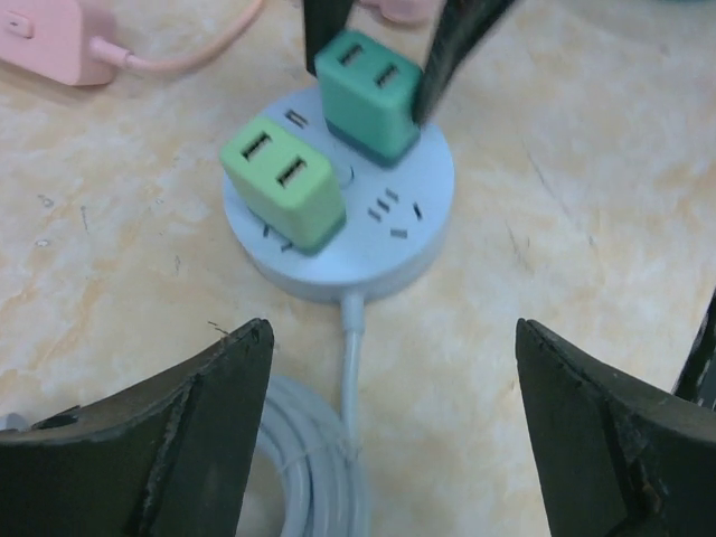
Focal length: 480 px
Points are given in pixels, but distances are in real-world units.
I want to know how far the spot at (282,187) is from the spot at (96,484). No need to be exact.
Roughly 121 mm.
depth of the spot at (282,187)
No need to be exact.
Depth: 171 mm.
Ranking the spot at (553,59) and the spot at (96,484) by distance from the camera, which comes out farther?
The spot at (553,59), by depth.
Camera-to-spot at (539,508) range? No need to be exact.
Estimated at 194 mm.
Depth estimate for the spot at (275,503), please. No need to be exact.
Somewhere near 197 mm.
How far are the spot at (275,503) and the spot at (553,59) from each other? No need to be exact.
The distance is about 302 mm.
